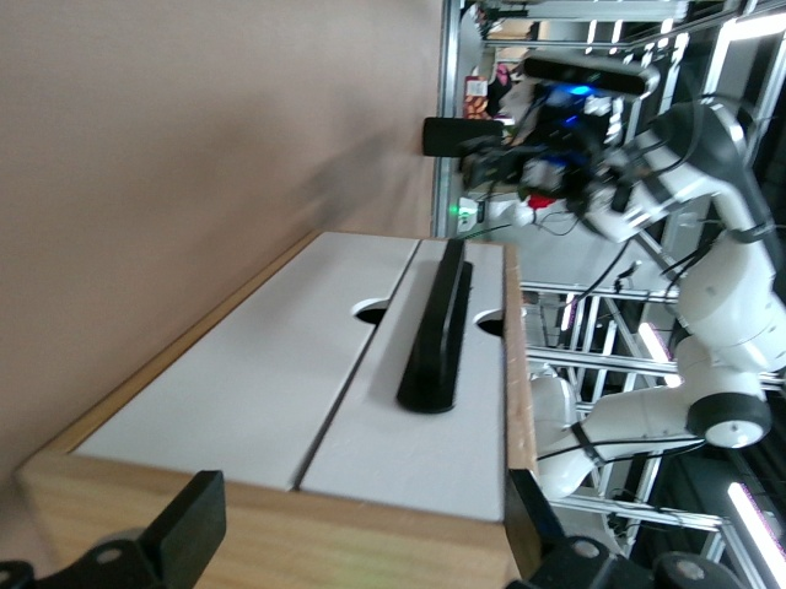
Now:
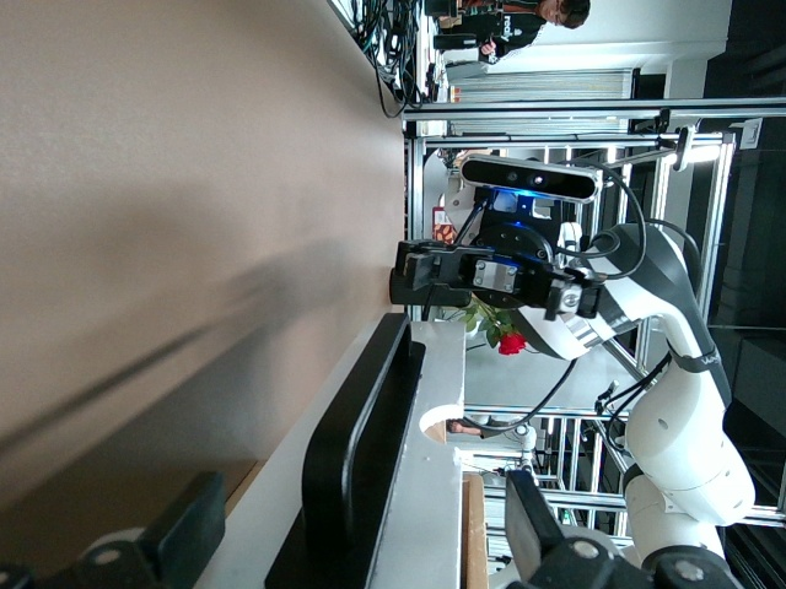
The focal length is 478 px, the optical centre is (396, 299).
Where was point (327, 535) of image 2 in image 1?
moved
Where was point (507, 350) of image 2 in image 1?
[536, 205]
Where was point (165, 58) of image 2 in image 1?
out of view
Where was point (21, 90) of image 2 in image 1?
out of view
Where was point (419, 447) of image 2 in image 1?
moved
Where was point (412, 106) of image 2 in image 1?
out of view
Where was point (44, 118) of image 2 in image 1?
out of view
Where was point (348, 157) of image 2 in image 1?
out of view
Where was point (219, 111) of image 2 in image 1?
out of view
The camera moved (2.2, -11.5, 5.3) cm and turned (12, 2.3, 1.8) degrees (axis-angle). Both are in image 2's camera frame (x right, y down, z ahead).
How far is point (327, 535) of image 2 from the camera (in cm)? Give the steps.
Match in image 1: it moved, so can't triangulate
Depth by eye ≈ 14.2 cm
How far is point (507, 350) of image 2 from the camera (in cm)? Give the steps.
Match in image 1: (536, 205)
Lens distortion: small
Without the rotation = (536, 205) rotated by (-12, -2.3, -1.8) degrees = (511, 303)
Disparity in y = 303 - 350 = -47 px
Pixels from centre = 303 - 299 = 4 px
Depth = (focal length · move down - pixels from centre · move ahead) / disparity = (478 · (-11.5) - 4 · 5.3) / (-47) = (-5497 - 21.2) / (-47) = -5518.2 / (-47) = 117.4 cm
